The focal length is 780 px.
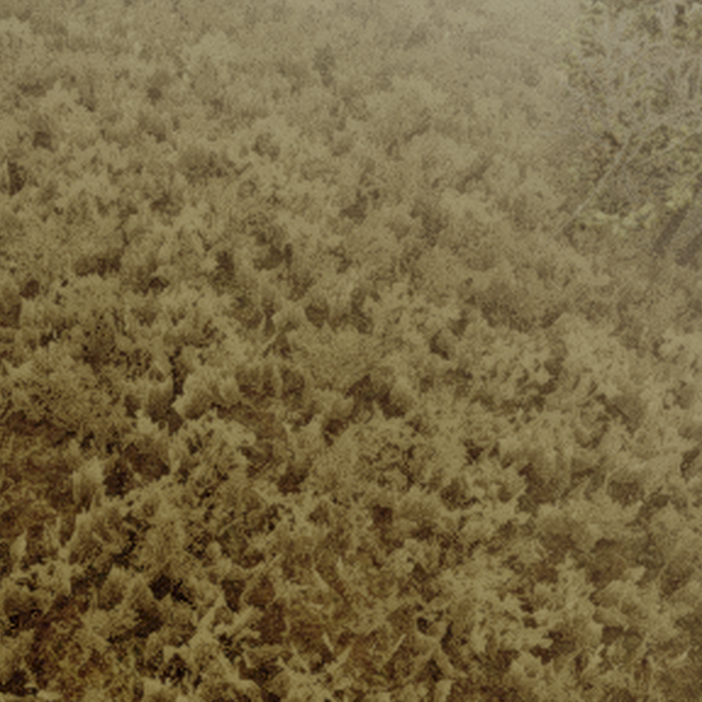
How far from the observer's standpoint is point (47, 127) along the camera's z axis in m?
7.29

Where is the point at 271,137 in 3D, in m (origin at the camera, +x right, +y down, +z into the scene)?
(-0.80, -2.18, 7.74)

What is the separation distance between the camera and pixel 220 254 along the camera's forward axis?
22.6ft

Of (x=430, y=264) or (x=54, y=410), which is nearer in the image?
(x=54, y=410)

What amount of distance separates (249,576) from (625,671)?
2.54 meters

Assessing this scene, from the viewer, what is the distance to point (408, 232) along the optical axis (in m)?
7.35

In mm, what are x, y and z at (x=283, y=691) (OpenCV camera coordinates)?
(-383, 1937, 4701)

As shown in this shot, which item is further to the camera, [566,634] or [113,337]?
[113,337]

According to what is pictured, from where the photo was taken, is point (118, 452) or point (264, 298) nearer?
point (118, 452)

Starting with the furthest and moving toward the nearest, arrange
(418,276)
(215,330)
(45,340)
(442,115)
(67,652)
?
(442,115) > (418,276) > (215,330) > (45,340) > (67,652)

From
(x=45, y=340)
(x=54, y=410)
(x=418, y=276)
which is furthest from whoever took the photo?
(x=418, y=276)

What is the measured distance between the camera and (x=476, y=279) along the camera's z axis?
6707 millimetres

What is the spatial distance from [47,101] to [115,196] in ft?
4.33

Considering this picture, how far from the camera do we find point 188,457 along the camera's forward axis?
539cm

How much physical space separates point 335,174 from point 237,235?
166 centimetres

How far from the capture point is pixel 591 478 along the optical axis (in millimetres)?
6188

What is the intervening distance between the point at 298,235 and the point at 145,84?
9.69ft

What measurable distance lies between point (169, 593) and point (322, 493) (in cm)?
124

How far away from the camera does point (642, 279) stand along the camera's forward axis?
7.21 metres

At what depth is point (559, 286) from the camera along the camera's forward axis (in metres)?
7.12

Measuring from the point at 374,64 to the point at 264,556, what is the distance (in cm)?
581

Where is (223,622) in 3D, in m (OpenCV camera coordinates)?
(-0.69, 1.45, 4.40)

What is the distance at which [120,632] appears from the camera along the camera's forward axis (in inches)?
187
